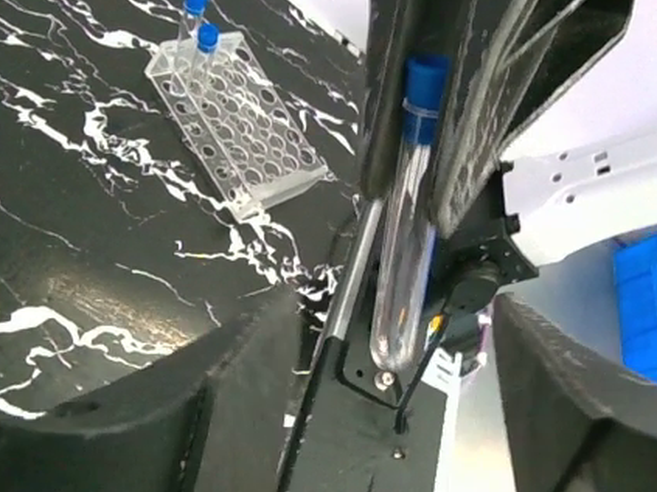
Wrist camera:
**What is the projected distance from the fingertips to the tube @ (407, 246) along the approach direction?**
0.9 cm

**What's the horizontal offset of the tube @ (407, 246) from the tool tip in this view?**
Right 0.3 cm

